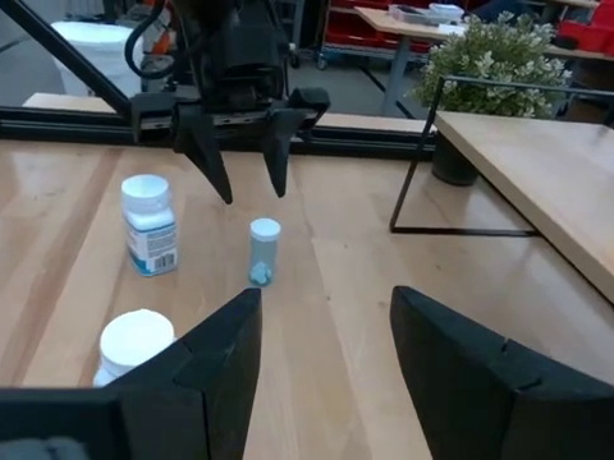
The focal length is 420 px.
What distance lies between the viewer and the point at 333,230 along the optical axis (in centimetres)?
48.0

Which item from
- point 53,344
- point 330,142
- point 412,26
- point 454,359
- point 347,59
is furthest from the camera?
point 347,59

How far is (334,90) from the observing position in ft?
11.38

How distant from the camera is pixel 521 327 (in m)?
0.40

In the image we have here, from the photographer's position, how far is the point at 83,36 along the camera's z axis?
70.57 inches

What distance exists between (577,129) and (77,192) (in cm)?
54.3

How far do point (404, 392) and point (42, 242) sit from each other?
0.36 m

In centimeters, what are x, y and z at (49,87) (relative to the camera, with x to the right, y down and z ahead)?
(-166.9, -92.4, 258.3)

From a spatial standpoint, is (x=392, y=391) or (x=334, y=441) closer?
(x=334, y=441)

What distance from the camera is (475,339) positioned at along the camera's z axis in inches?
2.97

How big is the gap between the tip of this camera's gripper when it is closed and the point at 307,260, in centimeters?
32.1

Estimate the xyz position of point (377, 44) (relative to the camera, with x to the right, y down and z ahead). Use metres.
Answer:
(0.639, -1.690, 3.795)

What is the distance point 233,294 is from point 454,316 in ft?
1.01

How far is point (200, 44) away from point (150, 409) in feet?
1.25

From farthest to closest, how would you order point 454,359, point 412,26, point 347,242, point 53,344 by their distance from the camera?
point 412,26, point 347,242, point 53,344, point 454,359

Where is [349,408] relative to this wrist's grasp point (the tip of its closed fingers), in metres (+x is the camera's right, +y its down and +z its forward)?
(0.026, 0.110, 0.191)

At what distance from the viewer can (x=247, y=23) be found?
0.34m

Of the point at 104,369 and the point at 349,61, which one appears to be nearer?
the point at 104,369

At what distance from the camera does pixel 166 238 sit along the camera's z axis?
1.188 ft

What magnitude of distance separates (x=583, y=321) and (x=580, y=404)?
446mm

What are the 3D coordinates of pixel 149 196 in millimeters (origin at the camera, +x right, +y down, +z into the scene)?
(-131, -28, 336)

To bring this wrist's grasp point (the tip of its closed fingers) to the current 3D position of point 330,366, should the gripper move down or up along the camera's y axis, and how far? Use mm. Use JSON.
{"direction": "down", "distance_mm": 88}

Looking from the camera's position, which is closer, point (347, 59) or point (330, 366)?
point (330, 366)

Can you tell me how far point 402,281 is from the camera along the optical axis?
42.4 cm

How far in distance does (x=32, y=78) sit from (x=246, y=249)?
3042 millimetres

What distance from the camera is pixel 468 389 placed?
7.0cm

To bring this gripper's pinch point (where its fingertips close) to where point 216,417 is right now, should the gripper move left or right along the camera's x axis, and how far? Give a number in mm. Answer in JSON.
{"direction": "left", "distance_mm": 19}
